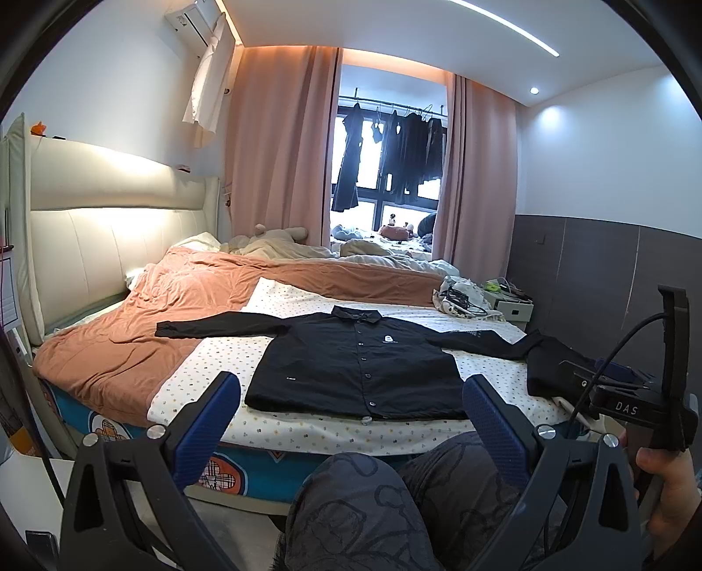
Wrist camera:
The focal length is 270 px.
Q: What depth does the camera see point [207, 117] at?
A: Roughly 1.28 meters.
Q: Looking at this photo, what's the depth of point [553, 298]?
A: Roughly 1.61 meters.
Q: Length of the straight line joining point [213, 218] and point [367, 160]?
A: Roughly 1.68 meters.
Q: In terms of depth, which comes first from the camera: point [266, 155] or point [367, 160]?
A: Point [266, 155].
